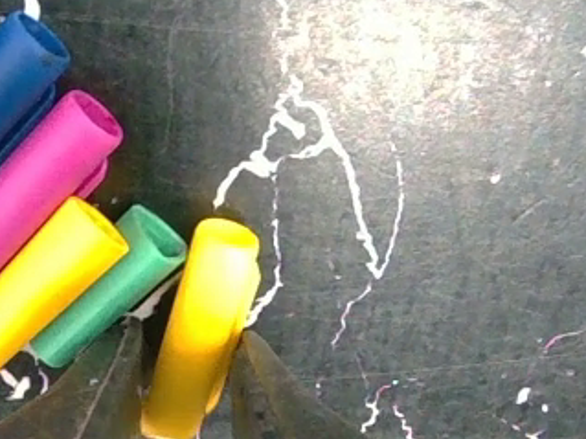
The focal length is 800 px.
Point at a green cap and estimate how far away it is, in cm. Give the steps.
Location: (157, 254)
Edge pixels: (35, 355), (167, 224)
Size in pixels = √((167 - 35)² + (355 - 224)²) = 186 px
Actual size ≈ 3.1 cm
Distance from the camera = focal length · actual size / size in pixels = 800 · 3.1 / 186 = 13.3 cm
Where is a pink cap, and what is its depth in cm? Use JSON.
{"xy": [54, 168], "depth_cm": 11.8}
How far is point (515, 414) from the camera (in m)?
0.166
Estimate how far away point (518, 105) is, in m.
0.130
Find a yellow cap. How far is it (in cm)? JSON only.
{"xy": [74, 248], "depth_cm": 12.3}
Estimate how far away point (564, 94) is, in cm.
13.0
